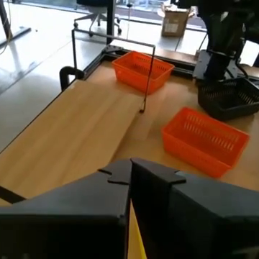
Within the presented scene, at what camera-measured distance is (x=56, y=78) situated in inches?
87.77

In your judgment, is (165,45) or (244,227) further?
(165,45)

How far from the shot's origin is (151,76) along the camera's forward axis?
0.74 m

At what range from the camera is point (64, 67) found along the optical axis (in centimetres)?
68.3

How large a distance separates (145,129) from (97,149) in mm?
158

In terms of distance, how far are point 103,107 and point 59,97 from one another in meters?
0.12

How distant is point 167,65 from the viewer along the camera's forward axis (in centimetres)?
70.5

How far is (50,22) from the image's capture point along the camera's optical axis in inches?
130.40

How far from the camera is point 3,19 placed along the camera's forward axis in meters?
2.73

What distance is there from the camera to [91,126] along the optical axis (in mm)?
512

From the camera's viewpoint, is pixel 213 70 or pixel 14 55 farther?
pixel 14 55

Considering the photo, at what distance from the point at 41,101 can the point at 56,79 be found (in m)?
0.37

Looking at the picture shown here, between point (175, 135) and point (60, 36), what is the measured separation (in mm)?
2894

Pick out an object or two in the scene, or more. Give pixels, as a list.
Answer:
- orange basket (145,68)

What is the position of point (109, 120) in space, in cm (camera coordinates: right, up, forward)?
(-4.7, 2.0, 53.0)

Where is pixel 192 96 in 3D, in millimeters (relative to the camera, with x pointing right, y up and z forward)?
(180, 97, 699)

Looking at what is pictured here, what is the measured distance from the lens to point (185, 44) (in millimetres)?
3029

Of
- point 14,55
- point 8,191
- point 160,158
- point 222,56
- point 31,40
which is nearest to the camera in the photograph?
point 8,191
